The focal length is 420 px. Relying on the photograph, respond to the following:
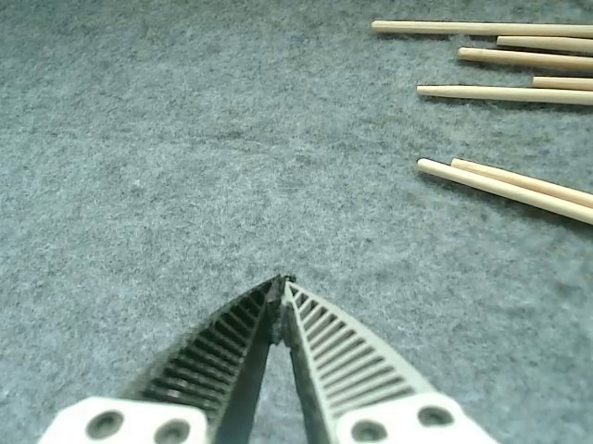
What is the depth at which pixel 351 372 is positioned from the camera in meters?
0.089

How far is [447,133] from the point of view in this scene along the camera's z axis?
0.190 m

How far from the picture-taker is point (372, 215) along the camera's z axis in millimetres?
182

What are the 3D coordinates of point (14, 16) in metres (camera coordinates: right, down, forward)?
(-0.225, -0.165, 0.331)

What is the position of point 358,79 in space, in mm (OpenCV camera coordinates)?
(32, -75, 216)

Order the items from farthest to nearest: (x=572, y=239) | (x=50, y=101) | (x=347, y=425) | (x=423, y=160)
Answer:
(x=50, y=101)
(x=423, y=160)
(x=572, y=239)
(x=347, y=425)

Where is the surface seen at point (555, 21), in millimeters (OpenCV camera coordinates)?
(126, -98, 203)

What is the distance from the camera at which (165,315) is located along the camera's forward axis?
18.6 cm

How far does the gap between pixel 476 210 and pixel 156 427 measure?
14.6 cm

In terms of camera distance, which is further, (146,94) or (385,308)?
(146,94)

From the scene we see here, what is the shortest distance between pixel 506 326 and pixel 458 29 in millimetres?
148

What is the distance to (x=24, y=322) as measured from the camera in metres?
0.202

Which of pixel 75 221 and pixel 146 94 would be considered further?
pixel 146 94

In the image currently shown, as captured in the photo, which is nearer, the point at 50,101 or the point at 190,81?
the point at 190,81

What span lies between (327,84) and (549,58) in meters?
0.103

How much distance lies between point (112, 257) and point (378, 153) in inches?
5.44

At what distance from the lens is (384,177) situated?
0.188 metres

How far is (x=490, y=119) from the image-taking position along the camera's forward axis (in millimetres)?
188

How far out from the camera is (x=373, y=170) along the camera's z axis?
0.191 metres

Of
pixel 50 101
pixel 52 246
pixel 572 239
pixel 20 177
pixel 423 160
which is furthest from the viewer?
pixel 50 101

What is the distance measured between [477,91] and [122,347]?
19.6 centimetres

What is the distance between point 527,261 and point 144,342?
6.31 inches

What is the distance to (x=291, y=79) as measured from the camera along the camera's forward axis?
0.228 metres
